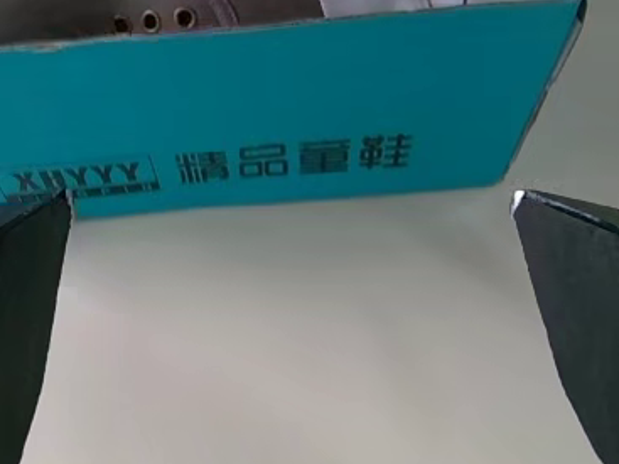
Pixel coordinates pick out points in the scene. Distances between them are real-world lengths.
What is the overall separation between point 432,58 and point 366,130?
3.4 centimetres

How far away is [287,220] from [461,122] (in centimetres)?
6.6

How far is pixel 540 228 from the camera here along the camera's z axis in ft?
0.335

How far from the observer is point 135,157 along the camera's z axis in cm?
20.6

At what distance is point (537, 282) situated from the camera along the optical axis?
10.3cm

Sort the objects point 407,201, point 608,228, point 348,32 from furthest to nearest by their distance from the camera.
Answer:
point 407,201, point 348,32, point 608,228

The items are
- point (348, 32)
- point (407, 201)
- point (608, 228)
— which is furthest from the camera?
point (407, 201)

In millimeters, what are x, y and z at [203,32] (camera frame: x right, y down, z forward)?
(-26, -50, 161)

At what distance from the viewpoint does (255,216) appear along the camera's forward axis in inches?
9.16

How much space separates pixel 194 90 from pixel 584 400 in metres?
0.128

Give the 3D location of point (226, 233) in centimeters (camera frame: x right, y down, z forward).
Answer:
(-2.9, 0.0, 23.0)

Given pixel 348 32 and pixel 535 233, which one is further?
pixel 348 32

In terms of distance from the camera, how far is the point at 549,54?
0.608ft

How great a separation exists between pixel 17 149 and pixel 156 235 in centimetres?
5.6

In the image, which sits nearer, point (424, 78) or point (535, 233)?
point (535, 233)

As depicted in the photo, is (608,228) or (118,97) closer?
(608,228)

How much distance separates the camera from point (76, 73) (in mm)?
169

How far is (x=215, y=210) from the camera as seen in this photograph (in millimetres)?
234

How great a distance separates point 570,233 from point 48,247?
2.81 inches

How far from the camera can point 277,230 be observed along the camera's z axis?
23.0 cm

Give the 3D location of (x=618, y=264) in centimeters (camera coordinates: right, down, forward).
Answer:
(3.6, 0.4, 8.2)

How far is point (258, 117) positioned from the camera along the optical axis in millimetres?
195
